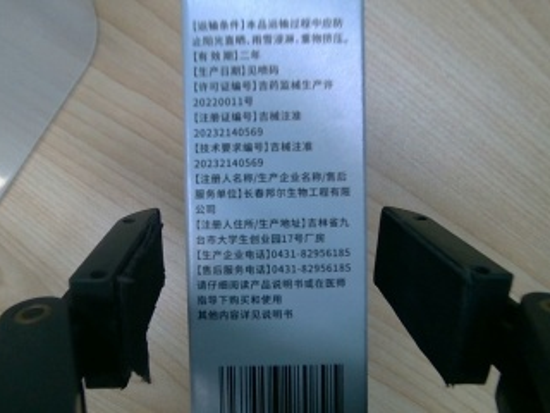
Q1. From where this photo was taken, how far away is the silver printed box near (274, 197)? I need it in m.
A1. Around 0.072 metres.

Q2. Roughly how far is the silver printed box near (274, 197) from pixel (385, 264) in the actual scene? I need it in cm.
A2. Around 4.2 centimetres.

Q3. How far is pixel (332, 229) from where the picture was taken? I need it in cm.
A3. Around 7.3 centimetres.

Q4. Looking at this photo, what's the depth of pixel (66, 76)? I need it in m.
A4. Around 0.146 metres.

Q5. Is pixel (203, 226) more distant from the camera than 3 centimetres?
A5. Yes.

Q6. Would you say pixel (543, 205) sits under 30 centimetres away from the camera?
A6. Yes.

